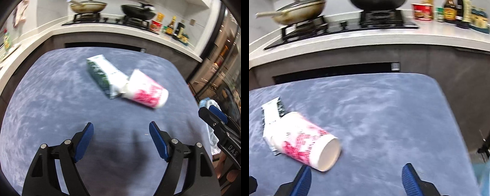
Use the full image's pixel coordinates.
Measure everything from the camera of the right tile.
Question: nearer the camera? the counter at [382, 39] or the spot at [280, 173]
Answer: The spot at [280, 173]

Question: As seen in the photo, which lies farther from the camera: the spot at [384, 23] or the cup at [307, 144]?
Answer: The spot at [384, 23]

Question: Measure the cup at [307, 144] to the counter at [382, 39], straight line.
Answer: Approx. 20.4 inches

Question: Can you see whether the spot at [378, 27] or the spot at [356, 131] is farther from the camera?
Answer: The spot at [378, 27]

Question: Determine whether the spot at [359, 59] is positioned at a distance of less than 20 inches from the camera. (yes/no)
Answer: No

